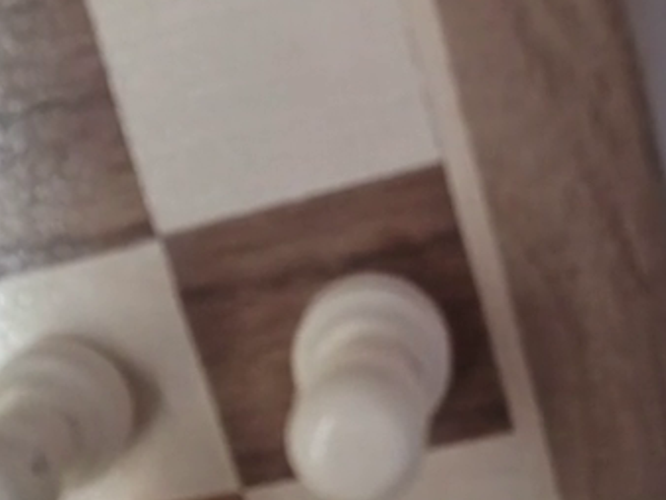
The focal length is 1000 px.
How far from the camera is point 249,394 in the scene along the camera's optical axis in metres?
0.11

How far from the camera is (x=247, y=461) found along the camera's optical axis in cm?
11.0

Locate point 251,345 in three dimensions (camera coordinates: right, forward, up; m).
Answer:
(-0.009, 0.106, -0.010)

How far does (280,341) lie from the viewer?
106 mm

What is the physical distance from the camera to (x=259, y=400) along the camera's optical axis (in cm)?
10.8

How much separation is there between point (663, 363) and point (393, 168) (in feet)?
0.12

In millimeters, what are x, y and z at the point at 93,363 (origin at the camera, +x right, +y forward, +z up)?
(-26, 106, -12)

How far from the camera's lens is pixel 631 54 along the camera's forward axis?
97 millimetres

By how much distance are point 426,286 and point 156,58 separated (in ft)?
0.12

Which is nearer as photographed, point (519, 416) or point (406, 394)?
point (406, 394)

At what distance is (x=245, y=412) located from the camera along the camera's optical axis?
0.355ft

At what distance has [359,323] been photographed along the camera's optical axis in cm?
9.5

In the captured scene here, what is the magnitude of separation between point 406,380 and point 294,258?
2.5 centimetres

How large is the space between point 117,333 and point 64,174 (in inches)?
0.71

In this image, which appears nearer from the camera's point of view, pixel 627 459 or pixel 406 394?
pixel 406 394

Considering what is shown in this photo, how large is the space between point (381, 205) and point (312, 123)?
0.01m

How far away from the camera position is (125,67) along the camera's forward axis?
100 mm

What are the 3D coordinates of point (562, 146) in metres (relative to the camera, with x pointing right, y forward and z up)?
(0.023, 0.098, 0.010)

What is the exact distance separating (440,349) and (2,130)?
0.05 metres

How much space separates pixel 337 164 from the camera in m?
0.10
